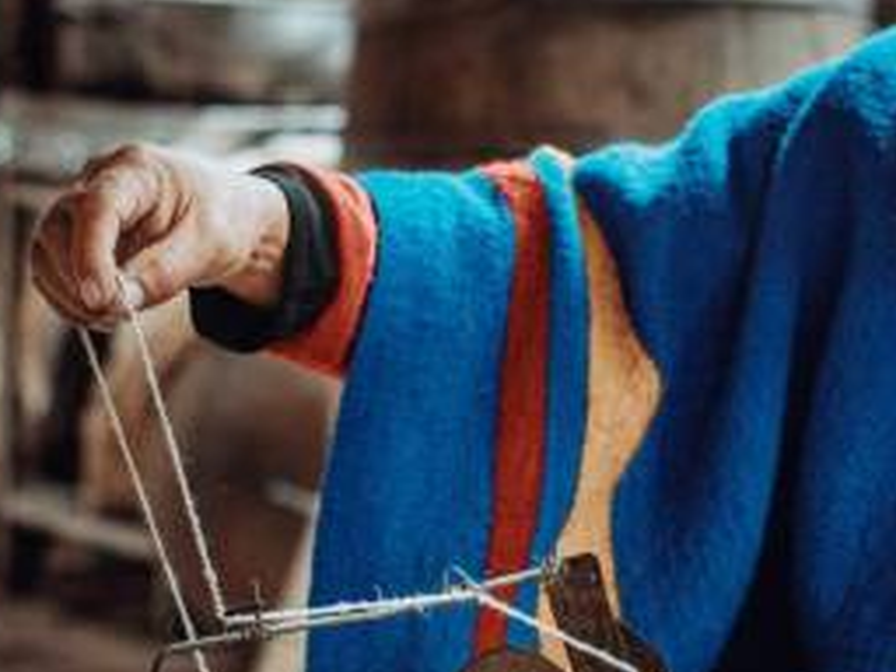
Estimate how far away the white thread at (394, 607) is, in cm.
165.7
